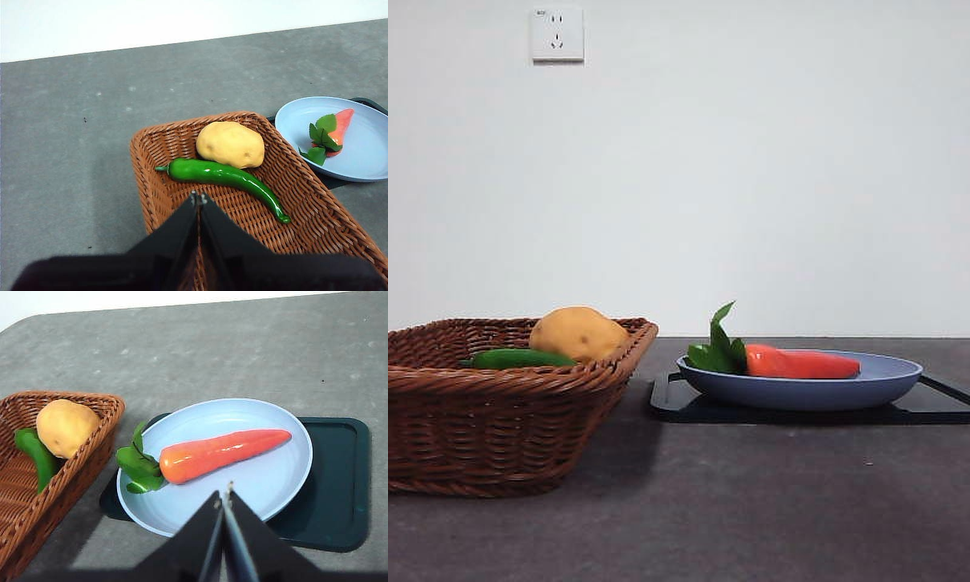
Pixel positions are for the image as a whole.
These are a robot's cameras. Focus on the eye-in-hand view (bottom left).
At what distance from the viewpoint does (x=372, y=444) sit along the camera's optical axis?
14.40 inches

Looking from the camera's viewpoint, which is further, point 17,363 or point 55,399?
point 17,363

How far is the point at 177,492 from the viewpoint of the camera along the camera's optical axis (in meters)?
0.374

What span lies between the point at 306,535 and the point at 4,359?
74.1cm

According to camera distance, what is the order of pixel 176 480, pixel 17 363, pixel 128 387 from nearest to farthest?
1. pixel 176 480
2. pixel 128 387
3. pixel 17 363

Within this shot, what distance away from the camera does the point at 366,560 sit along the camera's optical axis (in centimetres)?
28.1

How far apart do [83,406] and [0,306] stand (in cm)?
74.9

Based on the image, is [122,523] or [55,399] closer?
[122,523]

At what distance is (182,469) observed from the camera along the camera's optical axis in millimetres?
358

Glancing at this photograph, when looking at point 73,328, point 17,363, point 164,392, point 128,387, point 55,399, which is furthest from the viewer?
point 73,328

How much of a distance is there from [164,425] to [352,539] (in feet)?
0.781

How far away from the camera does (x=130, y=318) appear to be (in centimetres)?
80.9

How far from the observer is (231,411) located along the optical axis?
431 mm

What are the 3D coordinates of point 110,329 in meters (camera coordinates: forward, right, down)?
(0.785, -0.175, -0.227)

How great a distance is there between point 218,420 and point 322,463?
13.3cm

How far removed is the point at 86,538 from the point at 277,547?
32.1cm

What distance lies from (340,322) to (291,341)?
9.0cm

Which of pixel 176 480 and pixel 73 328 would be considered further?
pixel 73 328

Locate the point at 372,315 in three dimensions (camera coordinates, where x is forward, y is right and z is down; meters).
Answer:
(0.565, 0.289, -0.197)

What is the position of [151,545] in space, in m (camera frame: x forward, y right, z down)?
(0.347, -0.039, 0.103)

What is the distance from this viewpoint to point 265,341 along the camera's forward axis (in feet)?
1.919

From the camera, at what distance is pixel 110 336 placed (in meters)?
0.758

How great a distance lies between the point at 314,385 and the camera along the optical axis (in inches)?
18.34
